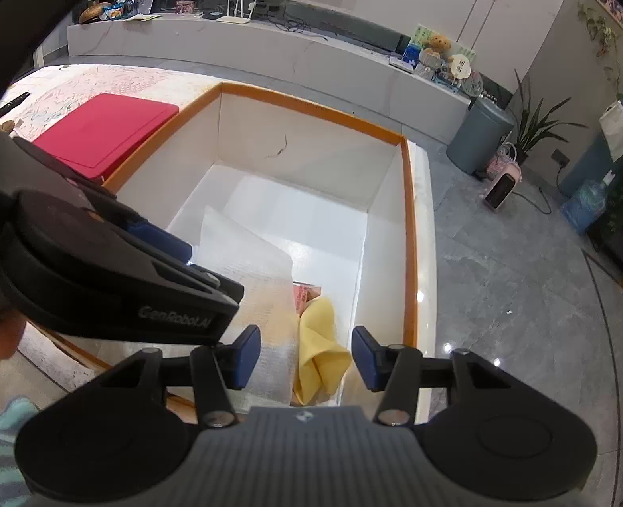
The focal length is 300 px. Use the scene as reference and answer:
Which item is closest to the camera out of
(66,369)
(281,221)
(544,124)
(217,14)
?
(66,369)

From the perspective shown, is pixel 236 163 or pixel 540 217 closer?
pixel 236 163

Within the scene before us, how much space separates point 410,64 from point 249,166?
1580 millimetres

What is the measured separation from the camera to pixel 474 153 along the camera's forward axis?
1.290 m

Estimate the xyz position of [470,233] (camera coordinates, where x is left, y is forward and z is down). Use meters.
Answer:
(-0.630, 1.066, -0.082)

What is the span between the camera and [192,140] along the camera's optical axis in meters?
0.258

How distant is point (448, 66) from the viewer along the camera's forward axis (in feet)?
4.213

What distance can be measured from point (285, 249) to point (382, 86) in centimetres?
146.2

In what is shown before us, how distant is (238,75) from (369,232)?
1.601 meters

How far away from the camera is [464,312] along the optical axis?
2.703 feet

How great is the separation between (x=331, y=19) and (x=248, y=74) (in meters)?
0.604

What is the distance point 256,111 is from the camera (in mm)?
281

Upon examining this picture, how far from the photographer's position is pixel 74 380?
0.164m

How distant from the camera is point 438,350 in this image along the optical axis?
727mm

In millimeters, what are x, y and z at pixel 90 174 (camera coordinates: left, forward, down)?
(142, 150, -52)

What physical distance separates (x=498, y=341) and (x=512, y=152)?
1.121 m

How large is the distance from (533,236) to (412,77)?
3.353 ft

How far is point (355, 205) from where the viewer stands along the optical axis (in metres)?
0.342

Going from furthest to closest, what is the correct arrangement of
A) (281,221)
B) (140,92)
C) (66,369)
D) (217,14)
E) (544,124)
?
(217,14) → (544,124) → (140,92) → (281,221) → (66,369)

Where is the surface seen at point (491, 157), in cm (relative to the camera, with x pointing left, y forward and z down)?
(-92.8, 129.1, -50.1)

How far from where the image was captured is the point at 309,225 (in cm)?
31.5

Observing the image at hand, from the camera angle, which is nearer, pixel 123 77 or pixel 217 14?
pixel 123 77

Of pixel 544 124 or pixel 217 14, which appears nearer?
pixel 544 124
